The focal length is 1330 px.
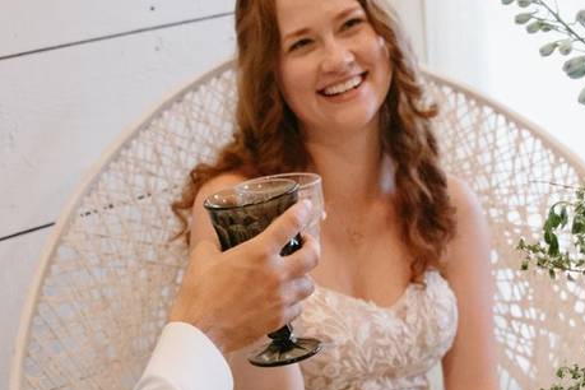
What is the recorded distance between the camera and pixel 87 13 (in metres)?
2.58

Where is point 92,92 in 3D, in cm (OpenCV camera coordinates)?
(-39, -20, 258)

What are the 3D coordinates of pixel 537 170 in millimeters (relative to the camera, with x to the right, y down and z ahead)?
(454, -45, 2521)

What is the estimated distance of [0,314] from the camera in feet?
8.02

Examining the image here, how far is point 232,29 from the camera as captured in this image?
2.86 metres

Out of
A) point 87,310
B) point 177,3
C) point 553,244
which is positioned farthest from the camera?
point 177,3

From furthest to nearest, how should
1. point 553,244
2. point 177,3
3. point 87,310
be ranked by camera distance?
point 177,3
point 87,310
point 553,244

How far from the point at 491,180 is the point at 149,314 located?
2.32 feet

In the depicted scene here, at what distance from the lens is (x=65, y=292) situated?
2.43 m

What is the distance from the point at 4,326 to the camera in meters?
2.45

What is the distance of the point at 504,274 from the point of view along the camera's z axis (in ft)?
8.71

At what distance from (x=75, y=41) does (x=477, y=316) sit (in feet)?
3.02

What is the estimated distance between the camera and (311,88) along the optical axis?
7.88ft

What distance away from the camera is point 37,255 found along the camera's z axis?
8.21ft

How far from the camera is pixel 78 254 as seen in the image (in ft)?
7.62

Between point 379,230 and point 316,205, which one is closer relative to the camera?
point 316,205

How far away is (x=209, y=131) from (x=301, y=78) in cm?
25

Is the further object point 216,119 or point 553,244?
point 216,119

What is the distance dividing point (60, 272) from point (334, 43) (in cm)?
63

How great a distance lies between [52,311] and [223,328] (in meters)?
0.84

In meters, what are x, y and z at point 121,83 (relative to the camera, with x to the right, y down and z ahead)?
(-0.34, -0.22, 2.64)

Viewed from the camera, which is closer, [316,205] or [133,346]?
[316,205]

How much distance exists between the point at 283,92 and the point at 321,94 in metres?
0.08
